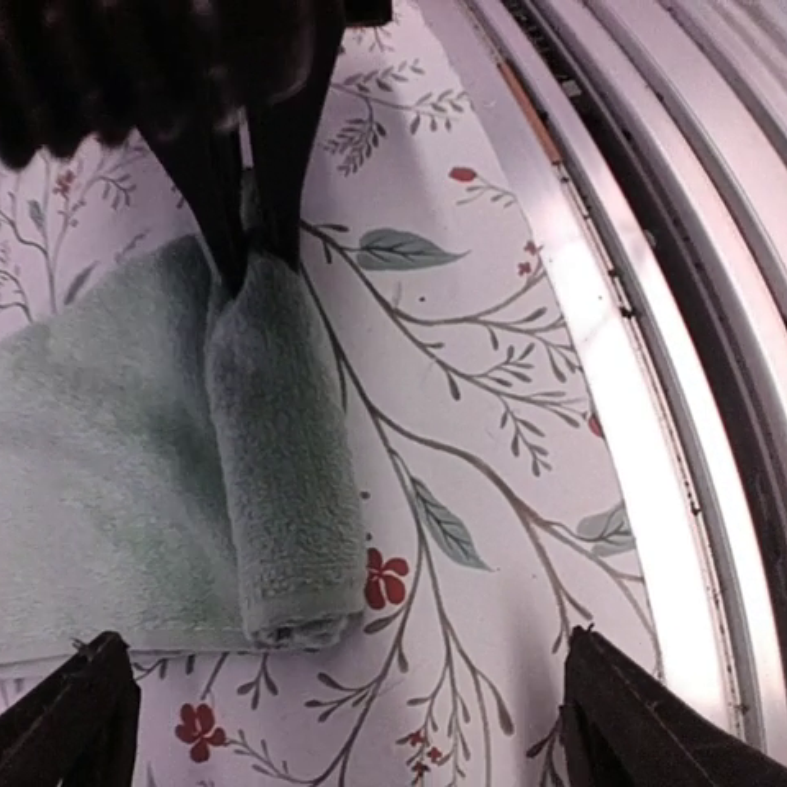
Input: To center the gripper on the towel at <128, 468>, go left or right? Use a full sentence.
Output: Horizontally, the towel at <128, 468> is offset from the gripper to the left.
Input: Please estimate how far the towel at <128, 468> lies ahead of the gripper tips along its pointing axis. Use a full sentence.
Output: Only counting the approach direction, the towel at <128, 468> is forward of the fingertip plane by 7.2 cm.
